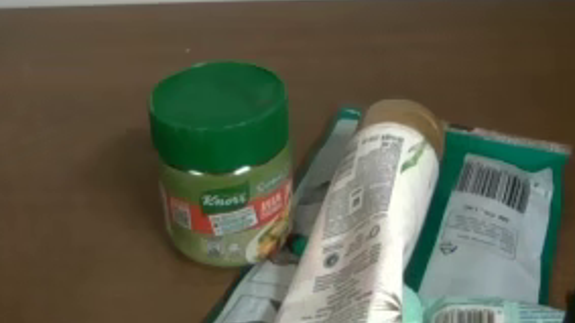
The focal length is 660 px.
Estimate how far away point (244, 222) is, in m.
0.309
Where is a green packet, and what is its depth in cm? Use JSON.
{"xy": [488, 238], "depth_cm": 32.6}
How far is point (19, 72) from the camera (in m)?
0.496
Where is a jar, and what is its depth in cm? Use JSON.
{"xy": [216, 102], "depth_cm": 30.1}
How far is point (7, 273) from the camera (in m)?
0.324
